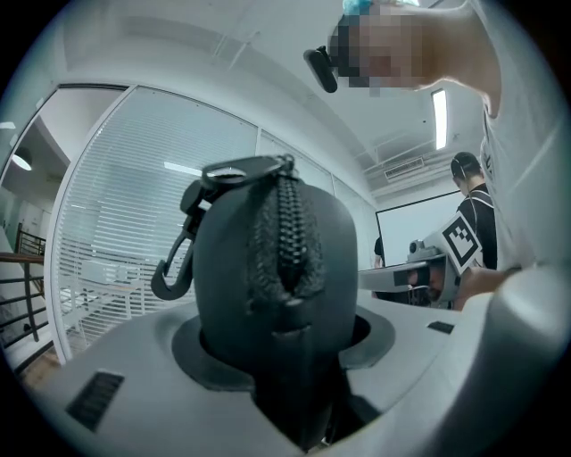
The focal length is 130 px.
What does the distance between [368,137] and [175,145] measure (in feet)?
10.036

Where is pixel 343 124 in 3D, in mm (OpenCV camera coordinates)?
(1016, -1868, 1981)

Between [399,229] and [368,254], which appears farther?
[368,254]

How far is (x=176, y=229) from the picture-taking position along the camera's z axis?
56.8cm

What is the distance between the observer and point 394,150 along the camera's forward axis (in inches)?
92.40

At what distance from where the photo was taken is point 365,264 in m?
2.018

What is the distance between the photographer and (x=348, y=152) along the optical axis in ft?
8.638

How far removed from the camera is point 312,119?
186.0cm

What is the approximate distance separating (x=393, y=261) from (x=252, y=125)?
1.854 m

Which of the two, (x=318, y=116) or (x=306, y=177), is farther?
(x=318, y=116)

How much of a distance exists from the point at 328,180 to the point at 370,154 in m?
1.980

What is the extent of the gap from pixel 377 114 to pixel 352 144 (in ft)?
2.656

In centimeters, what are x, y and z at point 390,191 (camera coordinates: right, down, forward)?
(260.1, -91.4, 284.4)

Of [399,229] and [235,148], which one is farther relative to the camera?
[399,229]

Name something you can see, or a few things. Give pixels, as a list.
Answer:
- carabiner hook [173,258]
- dark glasses case [268,294]

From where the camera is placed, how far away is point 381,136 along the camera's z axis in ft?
6.760

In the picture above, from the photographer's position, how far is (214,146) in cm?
76.9

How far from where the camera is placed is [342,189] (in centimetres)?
190.4
